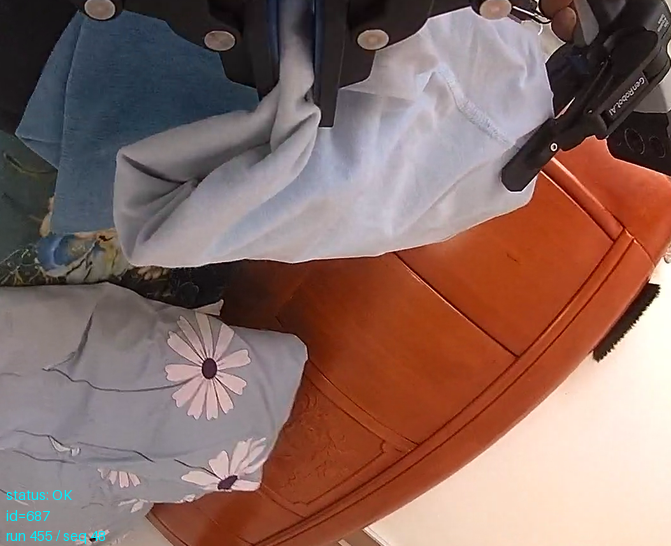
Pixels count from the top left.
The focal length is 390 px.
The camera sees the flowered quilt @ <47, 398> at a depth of 0.445 metres.
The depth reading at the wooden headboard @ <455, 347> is 0.636 metres.
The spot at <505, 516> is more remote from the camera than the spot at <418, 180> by 0.599 metres.
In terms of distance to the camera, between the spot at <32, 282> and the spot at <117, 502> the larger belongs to the spot at <117, 502>.
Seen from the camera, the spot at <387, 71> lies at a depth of 0.125 metres.
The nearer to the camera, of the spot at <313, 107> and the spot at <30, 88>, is the spot at <313, 107>.
